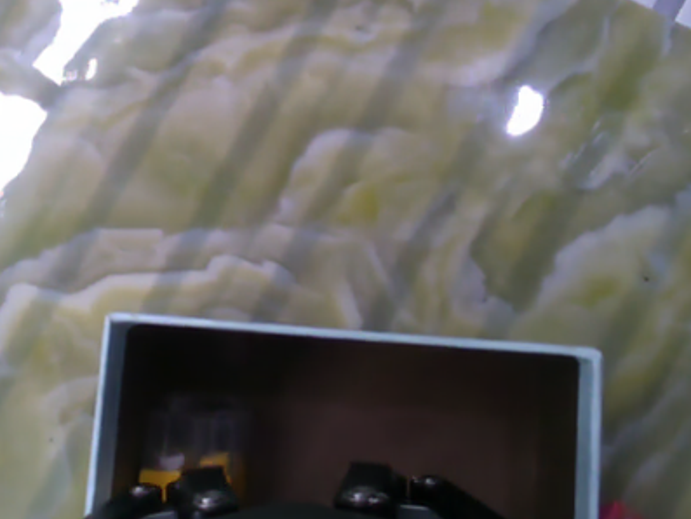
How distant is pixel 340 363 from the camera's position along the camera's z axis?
0.972 ft

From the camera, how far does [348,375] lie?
29.6cm

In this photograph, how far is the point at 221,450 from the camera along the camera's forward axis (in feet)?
0.89

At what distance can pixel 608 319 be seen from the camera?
296 mm

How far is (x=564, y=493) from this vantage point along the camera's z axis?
28.6 cm

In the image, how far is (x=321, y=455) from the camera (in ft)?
0.96

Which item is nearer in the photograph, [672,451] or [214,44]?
[672,451]

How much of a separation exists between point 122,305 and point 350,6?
14.8 cm

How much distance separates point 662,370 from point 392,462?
0.339 ft

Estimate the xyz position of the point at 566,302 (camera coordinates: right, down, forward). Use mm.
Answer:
(82, 16, 297)

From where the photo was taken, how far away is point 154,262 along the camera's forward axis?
30.5 centimetres

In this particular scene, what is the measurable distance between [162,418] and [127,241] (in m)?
0.07

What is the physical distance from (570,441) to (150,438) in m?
0.15

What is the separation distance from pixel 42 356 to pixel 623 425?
8.69 inches

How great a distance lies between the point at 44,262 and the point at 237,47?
0.12 metres

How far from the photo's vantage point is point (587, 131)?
30.3cm

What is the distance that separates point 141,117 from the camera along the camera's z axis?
31.1cm

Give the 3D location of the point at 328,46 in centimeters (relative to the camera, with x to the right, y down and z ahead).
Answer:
(-0.7, -8.4, 31.1)

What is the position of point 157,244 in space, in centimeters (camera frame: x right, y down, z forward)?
(-7.4, -0.6, 30.6)
